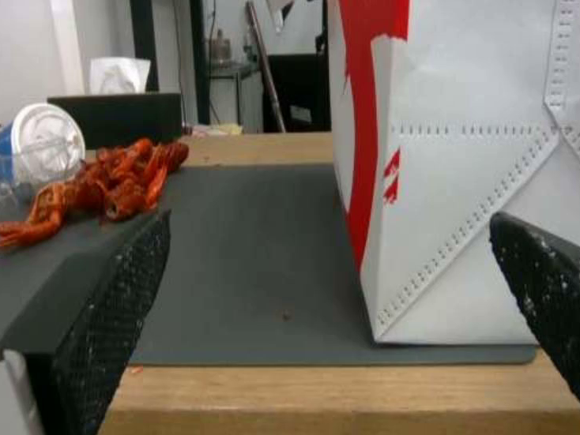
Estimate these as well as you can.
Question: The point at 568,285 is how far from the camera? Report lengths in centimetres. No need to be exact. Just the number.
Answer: 9

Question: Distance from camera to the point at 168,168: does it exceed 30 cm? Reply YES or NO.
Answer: YES.

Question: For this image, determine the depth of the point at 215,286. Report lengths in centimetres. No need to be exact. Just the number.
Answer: 29

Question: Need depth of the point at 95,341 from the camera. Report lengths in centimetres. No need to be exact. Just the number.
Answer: 8

